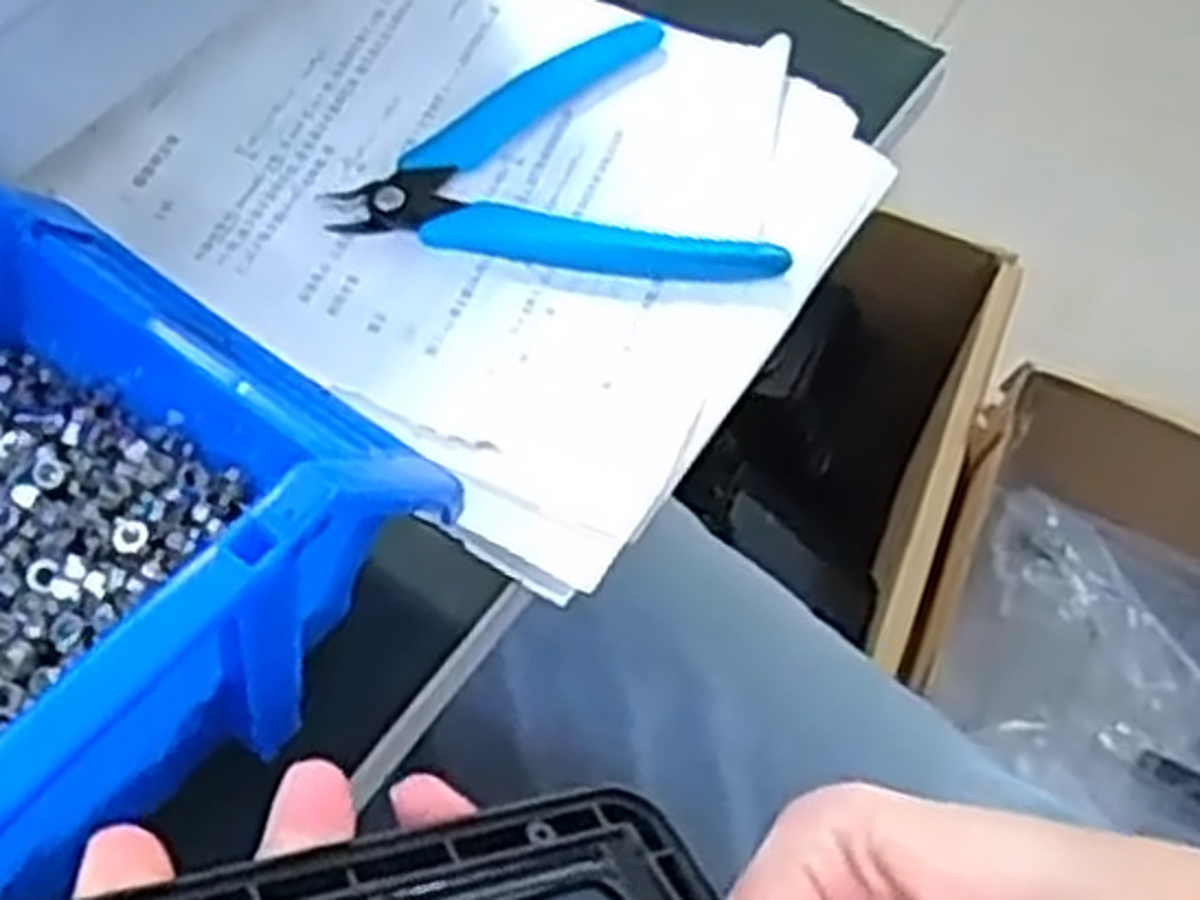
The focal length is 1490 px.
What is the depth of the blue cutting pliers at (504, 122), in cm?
40.5
